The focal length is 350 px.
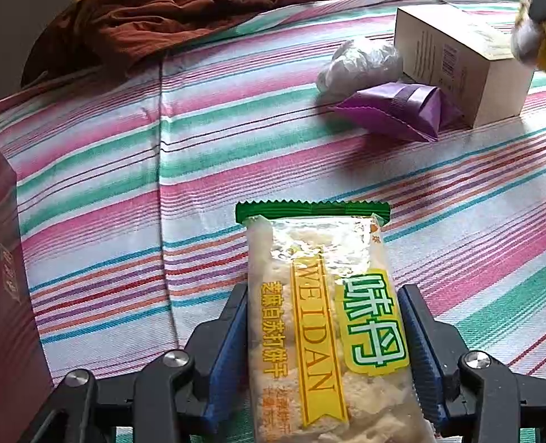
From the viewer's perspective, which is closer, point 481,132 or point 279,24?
point 481,132

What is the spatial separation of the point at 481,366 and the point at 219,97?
8.91 inches

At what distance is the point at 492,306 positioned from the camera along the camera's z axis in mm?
113

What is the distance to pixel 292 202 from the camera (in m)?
0.13

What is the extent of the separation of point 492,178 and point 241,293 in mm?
141

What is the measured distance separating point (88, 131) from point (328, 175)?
0.19 metres

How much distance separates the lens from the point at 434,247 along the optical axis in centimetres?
13.6

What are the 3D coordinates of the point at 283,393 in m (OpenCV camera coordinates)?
(0.002, 0.046, 0.085)

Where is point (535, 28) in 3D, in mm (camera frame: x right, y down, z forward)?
(122, -92, 109)

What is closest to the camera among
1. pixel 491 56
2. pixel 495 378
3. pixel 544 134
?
pixel 495 378

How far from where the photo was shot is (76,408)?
6.2cm

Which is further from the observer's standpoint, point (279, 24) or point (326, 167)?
point (279, 24)

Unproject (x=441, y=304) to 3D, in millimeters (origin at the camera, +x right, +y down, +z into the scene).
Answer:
(63, 33, 119)

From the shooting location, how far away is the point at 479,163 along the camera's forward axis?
0.16 metres

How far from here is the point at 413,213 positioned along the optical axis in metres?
0.15

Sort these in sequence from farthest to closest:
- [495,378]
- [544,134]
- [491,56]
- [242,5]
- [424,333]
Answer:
[242,5], [544,134], [491,56], [424,333], [495,378]

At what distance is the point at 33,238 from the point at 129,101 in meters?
0.14

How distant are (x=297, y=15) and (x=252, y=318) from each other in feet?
1.06

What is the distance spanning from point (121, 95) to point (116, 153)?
0.09 metres

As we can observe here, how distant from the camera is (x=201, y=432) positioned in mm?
68

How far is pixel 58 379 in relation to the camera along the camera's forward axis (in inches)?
4.55

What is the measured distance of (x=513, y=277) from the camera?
0.12 meters

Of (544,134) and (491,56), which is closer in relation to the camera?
(491,56)
